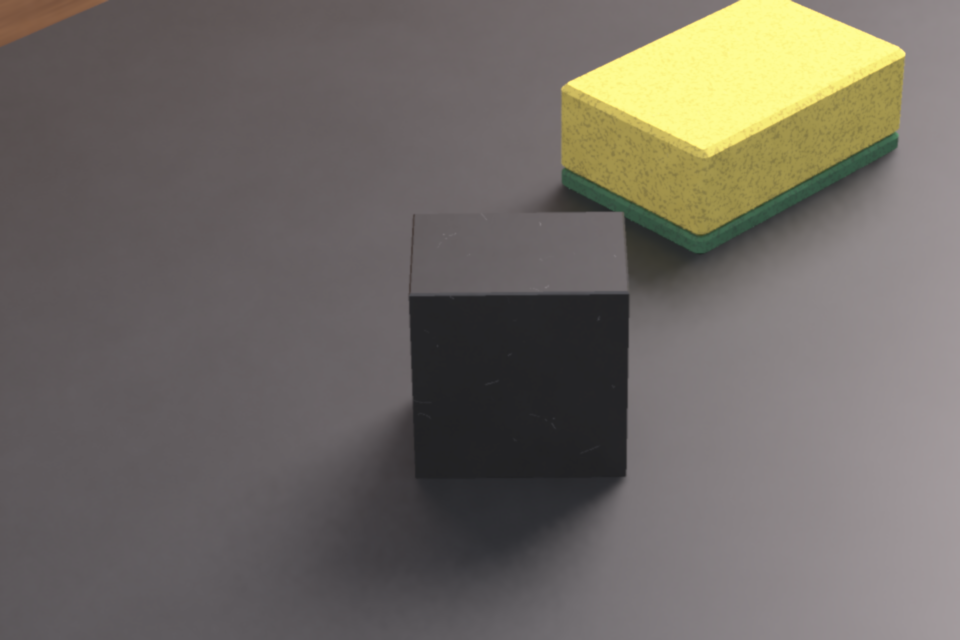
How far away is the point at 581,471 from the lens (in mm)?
748

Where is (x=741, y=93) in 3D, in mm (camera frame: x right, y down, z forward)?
(82, -71, 854)

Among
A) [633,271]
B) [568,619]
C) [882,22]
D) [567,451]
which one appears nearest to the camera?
[568,619]

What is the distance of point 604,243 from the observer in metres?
0.736

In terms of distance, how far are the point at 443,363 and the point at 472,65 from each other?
0.244 m

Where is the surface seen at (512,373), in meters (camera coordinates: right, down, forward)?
(0.009, 0.014, 0.730)

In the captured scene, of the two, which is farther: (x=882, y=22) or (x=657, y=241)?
(x=882, y=22)

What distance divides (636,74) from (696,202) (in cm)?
5.5

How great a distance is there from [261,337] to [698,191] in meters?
0.141

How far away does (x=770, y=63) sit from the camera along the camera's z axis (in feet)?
2.855

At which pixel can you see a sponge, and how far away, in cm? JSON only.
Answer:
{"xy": [731, 120], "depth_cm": 84.0}

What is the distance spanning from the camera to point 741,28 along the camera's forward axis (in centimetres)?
89.1

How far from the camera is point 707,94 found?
85.4cm

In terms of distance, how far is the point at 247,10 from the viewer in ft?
3.245

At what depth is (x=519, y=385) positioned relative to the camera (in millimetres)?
732

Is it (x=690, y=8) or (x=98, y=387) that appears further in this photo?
(x=690, y=8)

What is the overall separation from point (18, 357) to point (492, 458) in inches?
6.04

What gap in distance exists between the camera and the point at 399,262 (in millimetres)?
844
